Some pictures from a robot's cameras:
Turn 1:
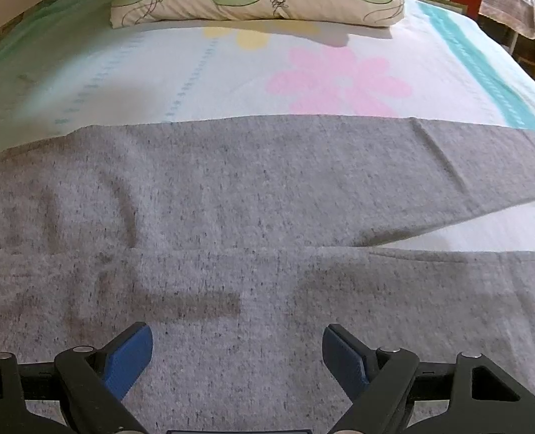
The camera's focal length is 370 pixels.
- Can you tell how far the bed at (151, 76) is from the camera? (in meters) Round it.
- It's roughly 0.52 meters from the lens.
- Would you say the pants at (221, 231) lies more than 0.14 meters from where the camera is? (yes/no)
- yes
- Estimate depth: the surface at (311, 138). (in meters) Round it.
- The camera is 0.42 meters from the surface at (311, 138).
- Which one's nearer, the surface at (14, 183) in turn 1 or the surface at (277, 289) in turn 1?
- The closer one is the surface at (277, 289) in turn 1.
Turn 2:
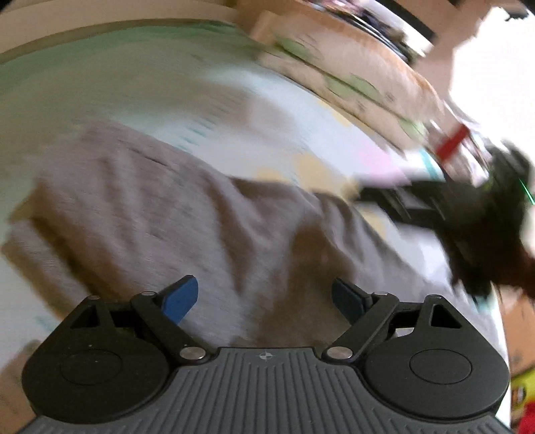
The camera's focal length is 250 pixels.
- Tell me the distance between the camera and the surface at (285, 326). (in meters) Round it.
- The camera is 0.19 meters from the surface at (285, 326).
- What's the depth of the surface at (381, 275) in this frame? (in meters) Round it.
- It's 0.31 meters away.
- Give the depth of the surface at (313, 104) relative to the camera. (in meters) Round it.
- 0.62 meters, roughly.
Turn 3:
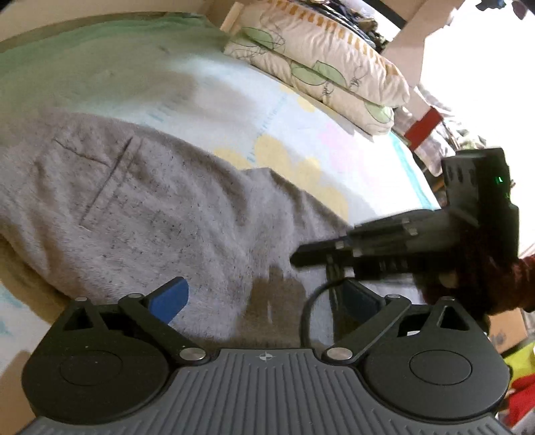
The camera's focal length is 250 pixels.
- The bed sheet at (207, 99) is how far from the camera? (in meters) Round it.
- Its depth is about 0.40 meters.
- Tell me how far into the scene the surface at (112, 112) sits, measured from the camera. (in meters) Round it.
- About 0.27 meters.
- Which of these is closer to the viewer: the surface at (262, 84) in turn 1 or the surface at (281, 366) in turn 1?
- The surface at (281, 366) in turn 1 is closest.
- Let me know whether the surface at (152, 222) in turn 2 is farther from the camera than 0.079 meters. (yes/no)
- yes
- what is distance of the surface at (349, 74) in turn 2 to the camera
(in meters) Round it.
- The depth is 0.63 meters.
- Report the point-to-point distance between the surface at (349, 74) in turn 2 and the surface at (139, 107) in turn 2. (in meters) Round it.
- I get 0.63 meters.
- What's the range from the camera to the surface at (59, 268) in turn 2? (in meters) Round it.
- Its depth is about 0.13 meters.
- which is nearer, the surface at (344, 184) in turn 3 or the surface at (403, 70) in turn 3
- Looks like the surface at (344, 184) in turn 3.
